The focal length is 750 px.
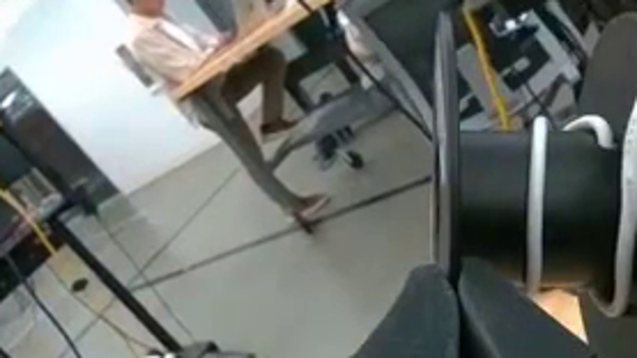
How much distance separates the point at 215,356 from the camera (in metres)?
3.071

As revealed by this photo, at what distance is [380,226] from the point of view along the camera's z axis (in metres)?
3.231

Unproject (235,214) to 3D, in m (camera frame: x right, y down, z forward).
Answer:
(-0.509, 0.224, 4.785)

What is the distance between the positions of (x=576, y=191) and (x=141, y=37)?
349.1 centimetres

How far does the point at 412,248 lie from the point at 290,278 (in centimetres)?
75.9

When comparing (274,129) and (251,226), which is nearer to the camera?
(274,129)

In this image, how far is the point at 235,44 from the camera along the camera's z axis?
330.2 centimetres

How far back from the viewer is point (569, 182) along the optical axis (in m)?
0.129

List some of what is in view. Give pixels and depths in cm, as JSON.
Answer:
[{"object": "reel", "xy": [605, 196], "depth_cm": 12.9}]

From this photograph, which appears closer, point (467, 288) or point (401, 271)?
point (467, 288)

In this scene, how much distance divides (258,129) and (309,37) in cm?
51.6

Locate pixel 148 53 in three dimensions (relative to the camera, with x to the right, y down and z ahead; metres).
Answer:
(-0.768, -0.574, 3.487)

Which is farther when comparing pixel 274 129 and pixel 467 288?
pixel 274 129

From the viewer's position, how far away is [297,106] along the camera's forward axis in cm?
382.6

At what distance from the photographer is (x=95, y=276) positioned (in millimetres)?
2883

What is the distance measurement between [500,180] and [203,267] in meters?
4.315

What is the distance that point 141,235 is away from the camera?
5.031 m

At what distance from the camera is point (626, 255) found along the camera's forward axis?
126 mm
